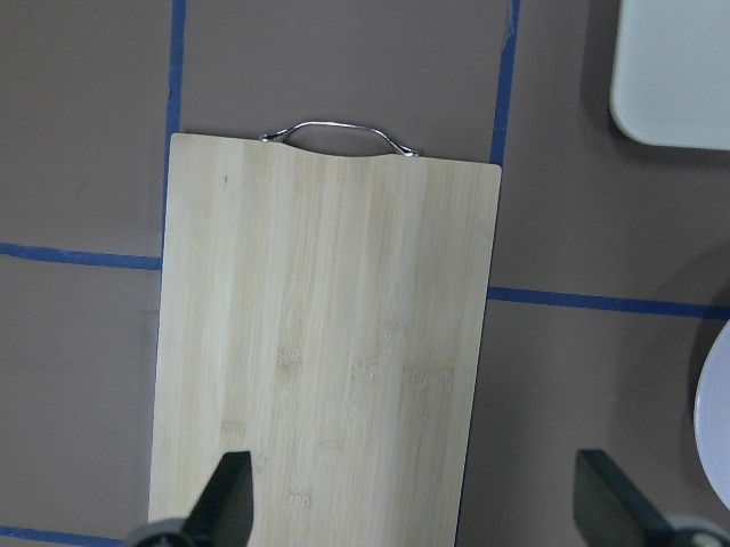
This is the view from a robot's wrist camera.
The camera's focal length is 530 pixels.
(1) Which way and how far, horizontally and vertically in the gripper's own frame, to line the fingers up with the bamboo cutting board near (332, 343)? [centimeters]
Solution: 4.1 cm to the left, 2.1 cm down.
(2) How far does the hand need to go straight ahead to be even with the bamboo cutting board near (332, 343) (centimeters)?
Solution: 23.8 cm.
